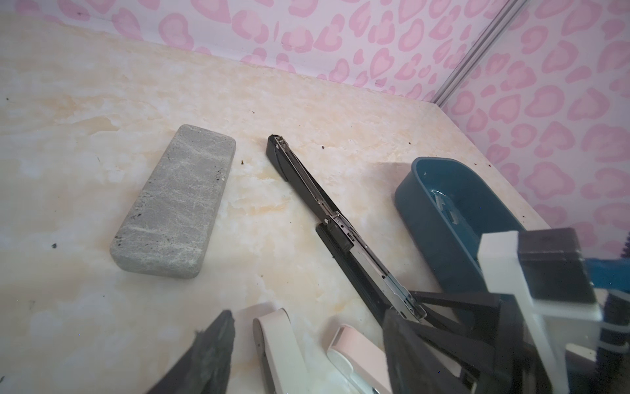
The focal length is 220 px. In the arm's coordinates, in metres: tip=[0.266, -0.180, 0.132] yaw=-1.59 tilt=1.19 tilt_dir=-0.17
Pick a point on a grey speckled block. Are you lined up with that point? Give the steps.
Grey speckled block: at (160, 240)
Spot straight below the gripper: (251, 359)
Offset right in the image ≈ -0.091 m
Offset up in the image ≈ 0.070 m
Image right, in the arm's axes = (cos(yaw), sin(yaw)) = (cos(-1.59), sin(-1.59)) = (-0.019, -1.000)
Image up, in the arm's axes = (-sin(yaw), cos(yaw)) = (1.000, -0.019)
Move = offset right × image right + offset up × image up = -0.091 × (-0.019, -1.000) + 0.070 × (1.000, -0.019) = (0.072, 0.090) m
Goal = tip + move = (0.266, -0.180) + (0.072, 0.090) = (0.338, -0.090) m
Length of the move = √(0.072² + 0.090²) = 0.115 m
Lined up (within 0.02 m)? 0.115 ≥ 0.02, so no
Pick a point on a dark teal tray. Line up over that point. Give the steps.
Dark teal tray: at (449, 207)
Spot straight below the gripper: (251, 359)
Offset right in the image ≈ 0.326 m
Offset up in the image ≈ 0.222 m
Image right, in the arm's axes = (cos(yaw), sin(yaw)) = (cos(-1.59), sin(-1.59)) = (-0.019, -1.000)
Image up, in the arm's axes = (-sin(yaw), cos(yaw)) = (1.000, -0.019)
Move = offset right × image right + offset up × image up = 0.326 × (-0.019, -1.000) + 0.222 × (1.000, -0.019) = (0.216, -0.330) m
Goal = tip + move = (0.266, -0.180) + (0.216, -0.330) = (0.482, -0.510) m
Length of the move = √(0.216² + (-0.330)²) = 0.394 m
Lined up before the move (within 0.02 m)? 0.394 ≥ 0.02, so no
